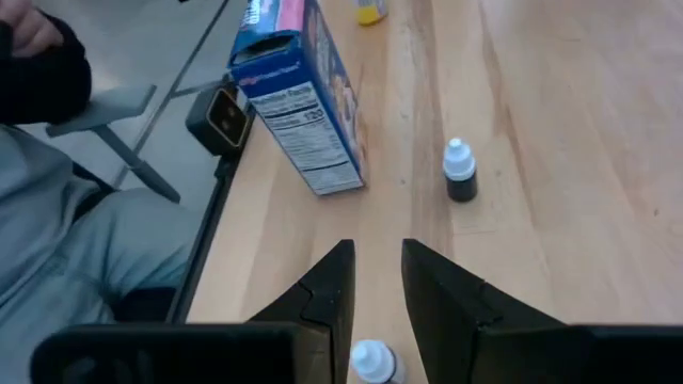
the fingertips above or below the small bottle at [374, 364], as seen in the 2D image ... above
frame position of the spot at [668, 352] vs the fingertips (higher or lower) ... lower
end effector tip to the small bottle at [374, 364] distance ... 7.0cm
